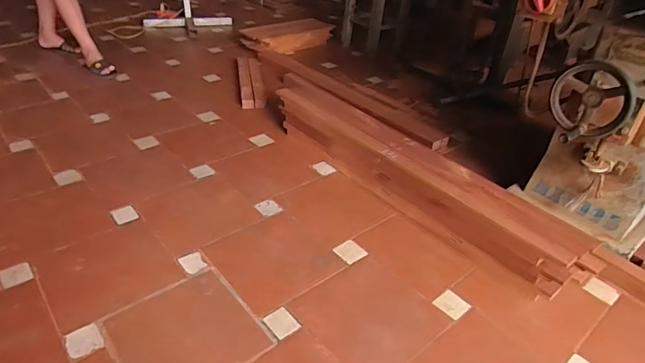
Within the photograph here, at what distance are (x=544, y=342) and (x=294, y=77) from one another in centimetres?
161.5

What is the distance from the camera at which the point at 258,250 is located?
1217 mm

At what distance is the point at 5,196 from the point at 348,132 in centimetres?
113.9

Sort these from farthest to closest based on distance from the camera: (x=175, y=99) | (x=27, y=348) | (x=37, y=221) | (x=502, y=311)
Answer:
(x=175, y=99) → (x=37, y=221) → (x=502, y=311) → (x=27, y=348)

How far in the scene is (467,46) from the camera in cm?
212.5

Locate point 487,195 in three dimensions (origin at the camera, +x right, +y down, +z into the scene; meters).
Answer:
(0.467, 0.039, 1.230)

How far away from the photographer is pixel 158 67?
2.309 m

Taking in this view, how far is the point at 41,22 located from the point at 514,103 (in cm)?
243.6

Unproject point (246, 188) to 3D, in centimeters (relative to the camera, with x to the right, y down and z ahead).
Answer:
(-25.6, 2.6, 146.6)

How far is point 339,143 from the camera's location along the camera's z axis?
5.032ft

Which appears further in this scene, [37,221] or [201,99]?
[201,99]

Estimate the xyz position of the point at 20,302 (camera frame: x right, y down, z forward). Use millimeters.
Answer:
(-714, 284, 1018)

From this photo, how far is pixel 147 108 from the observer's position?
1.891 meters

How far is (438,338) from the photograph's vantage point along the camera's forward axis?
102.0 centimetres

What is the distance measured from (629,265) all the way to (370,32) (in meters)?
1.819

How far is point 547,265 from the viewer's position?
107.7 centimetres

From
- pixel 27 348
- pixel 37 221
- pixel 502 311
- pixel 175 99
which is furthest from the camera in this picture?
pixel 175 99

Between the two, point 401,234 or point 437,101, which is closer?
point 401,234

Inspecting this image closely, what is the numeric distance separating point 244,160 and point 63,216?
1.988 ft

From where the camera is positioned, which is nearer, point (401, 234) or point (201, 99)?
point (401, 234)

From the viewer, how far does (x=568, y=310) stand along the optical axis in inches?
43.55

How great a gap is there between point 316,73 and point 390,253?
1.295 meters

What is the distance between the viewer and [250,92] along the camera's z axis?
6.592 feet
